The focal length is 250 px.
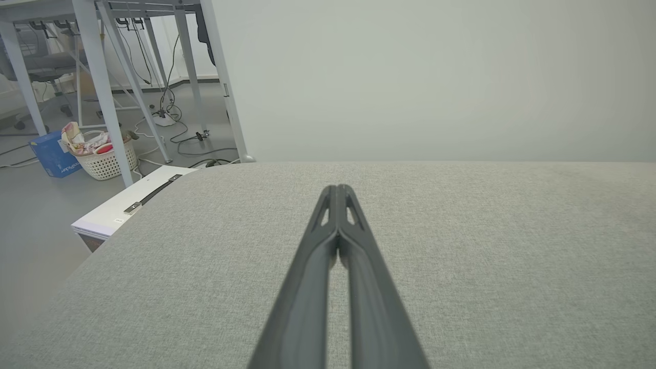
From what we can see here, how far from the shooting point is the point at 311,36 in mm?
560

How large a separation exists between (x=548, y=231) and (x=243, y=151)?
0.719m

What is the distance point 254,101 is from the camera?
669 millimetres

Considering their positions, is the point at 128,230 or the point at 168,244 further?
the point at 128,230

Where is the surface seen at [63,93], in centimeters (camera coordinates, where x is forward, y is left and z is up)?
(192.8, 216.7, 66.8)

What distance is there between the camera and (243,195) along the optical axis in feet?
1.265

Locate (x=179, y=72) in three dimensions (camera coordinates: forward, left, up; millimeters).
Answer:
(2597, 1579, 1092)

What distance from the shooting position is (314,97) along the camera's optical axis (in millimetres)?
637

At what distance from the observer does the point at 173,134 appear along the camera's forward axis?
5.371 feet

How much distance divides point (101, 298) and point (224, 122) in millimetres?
1703

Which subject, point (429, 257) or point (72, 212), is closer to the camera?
point (429, 257)

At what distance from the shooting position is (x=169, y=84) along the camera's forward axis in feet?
8.631

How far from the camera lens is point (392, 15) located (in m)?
0.518

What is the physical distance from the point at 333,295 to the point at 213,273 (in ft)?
0.435

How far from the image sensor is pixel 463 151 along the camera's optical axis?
65.5 centimetres

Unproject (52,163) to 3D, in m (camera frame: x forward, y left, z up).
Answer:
(1.200, 1.407, 0.060)

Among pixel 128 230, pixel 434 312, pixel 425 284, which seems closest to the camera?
pixel 434 312

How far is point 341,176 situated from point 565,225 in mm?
299

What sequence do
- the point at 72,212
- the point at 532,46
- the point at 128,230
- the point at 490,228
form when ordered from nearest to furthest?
the point at 490,228, the point at 128,230, the point at 532,46, the point at 72,212

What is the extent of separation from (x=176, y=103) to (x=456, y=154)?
2459mm

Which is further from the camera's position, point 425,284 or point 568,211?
point 568,211

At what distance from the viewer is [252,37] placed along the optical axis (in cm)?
57.9

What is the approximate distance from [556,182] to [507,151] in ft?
0.960
